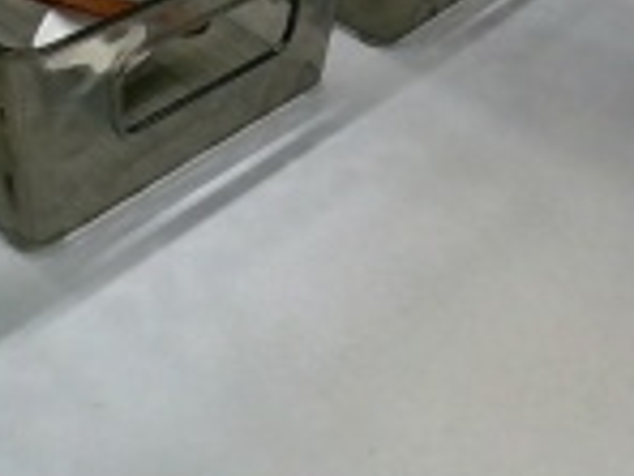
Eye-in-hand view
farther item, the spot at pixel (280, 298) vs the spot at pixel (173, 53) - The spot at pixel (173, 53).
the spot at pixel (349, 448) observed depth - 261 mm.
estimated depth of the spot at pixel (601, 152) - 376 mm.
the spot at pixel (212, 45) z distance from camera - 380 mm.
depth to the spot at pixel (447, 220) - 333 mm.
